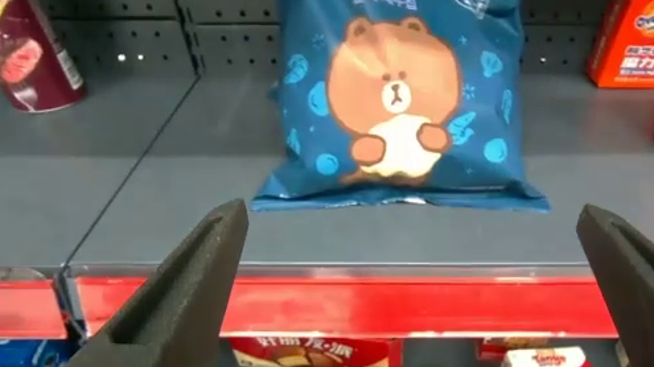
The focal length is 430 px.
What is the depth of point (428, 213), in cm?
31.9
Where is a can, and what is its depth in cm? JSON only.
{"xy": [9, 32], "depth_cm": 36.7}
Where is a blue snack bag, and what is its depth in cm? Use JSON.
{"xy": [397, 95], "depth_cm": 27.4}
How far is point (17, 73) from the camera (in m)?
0.386
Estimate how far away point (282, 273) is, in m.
0.276
